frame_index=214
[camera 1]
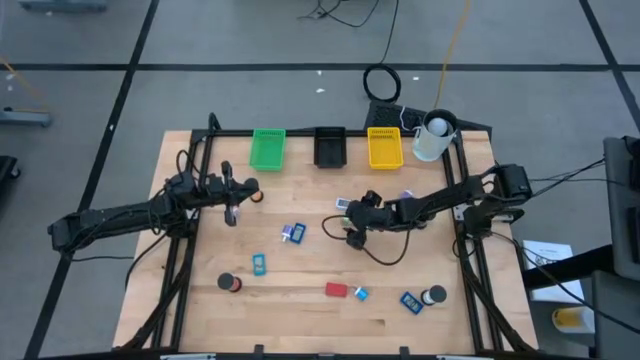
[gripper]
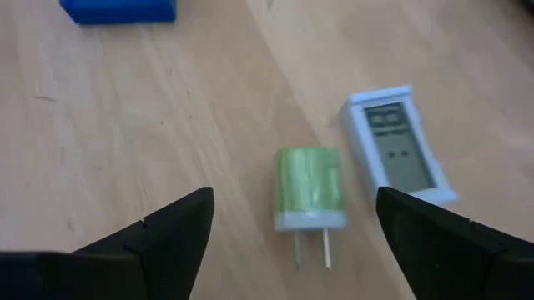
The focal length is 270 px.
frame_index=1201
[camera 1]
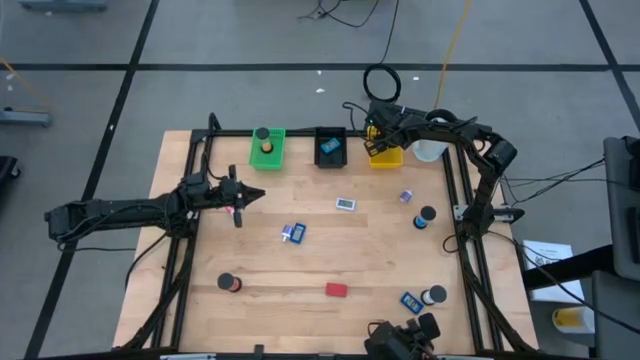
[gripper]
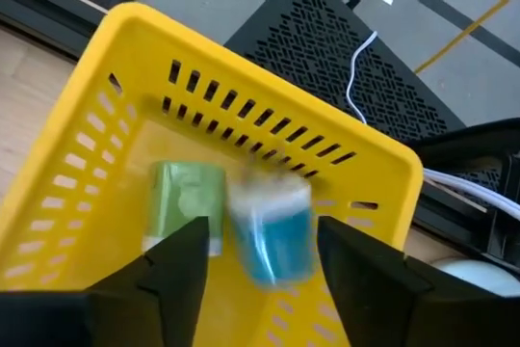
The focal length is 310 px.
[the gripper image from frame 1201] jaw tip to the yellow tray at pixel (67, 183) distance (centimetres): 7
